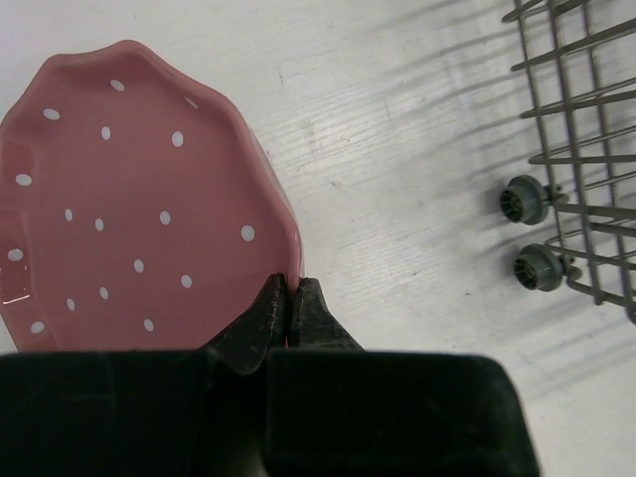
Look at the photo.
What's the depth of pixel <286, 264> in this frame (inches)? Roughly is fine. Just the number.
6
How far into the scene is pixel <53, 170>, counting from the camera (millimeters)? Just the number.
192
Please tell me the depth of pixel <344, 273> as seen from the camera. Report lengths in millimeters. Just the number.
279
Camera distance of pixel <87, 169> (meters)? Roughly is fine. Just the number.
0.19
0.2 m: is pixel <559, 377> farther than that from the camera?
Yes.
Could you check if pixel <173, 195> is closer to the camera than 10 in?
Yes.
